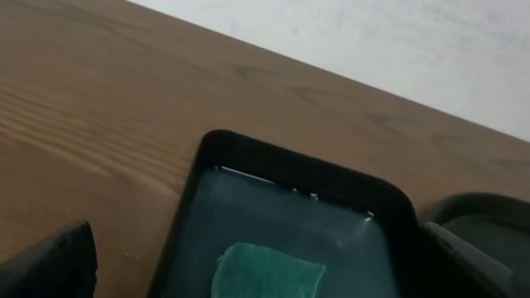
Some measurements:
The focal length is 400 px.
<question>Given the gripper's current pointing direction, how far ahead of the fingertips is the green sponge?</question>
<answer>96 mm.</answer>
<question>wrist camera vertical offset from the gripper's centerline to the green sponge</question>
<answer>135 mm down.</answer>
